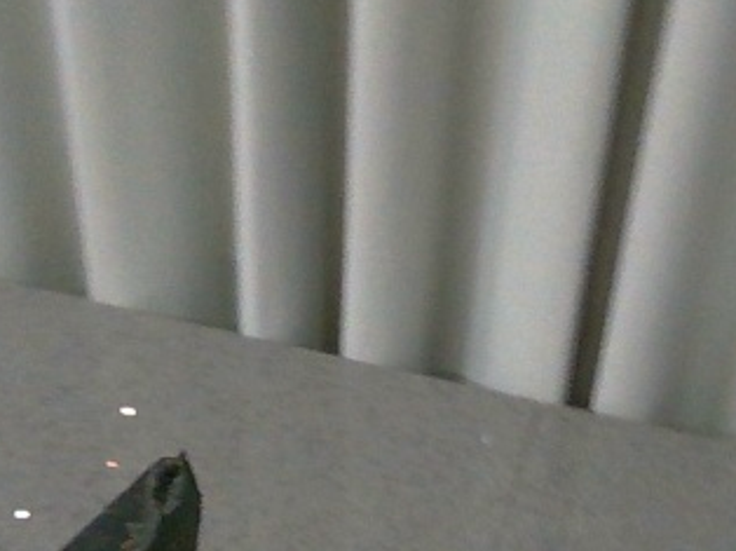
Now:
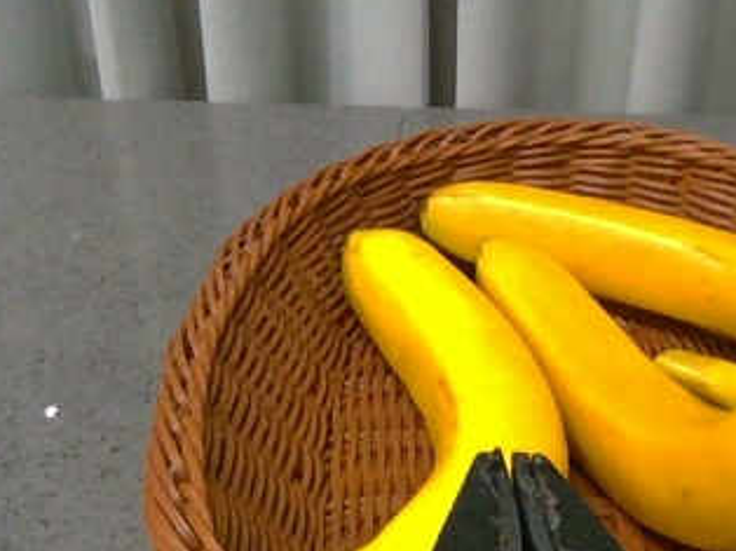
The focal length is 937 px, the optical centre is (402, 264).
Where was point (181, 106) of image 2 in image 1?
[318, 358]
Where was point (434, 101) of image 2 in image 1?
[572, 399]
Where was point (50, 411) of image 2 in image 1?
out of view
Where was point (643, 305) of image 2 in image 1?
out of view
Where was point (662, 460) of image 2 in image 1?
out of view
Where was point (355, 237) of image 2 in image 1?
out of view
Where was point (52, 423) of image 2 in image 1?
out of view
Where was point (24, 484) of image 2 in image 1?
out of view
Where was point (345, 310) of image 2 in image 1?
out of view
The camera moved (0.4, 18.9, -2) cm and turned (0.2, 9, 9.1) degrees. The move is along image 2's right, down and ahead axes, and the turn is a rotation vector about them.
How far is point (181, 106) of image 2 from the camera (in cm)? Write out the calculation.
In image 1: (318, 358)
Lens distortion: small
Corrected for the turn = (318, 358) rotated by (-0.2, -9, -9.1) degrees = (184, 388)
Parallax in y = 388 - 106 = 282 px
Pixels from centre = 388 - 264 = 124 px
Depth = (focal length * move down - pixels from centre * move ahead) / parallax = (937 * 18.9 - 124 * (-2)) / 282 = (17709.3 - (-248)) / 282 = 17957.3 / 282 = 63.7 cm
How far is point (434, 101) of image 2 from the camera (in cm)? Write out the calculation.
In image 1: (572, 399)
Lens distortion: small
Corrected for the turn = (572, 399) rotated by (-0.2, -9, -9.1) degrees = (443, 383)
Parallax in y = 383 - 101 = 282 px
Pixels from centre = 383 - 264 = 119 px
Depth = (focal length * move down - pixels from centre * move ahead) / parallax = (937 * 18.9 - 119 * (-2)) / 282 = (17709.3 - (-238)) / 282 = 17947.3 / 282 = 63.6 cm
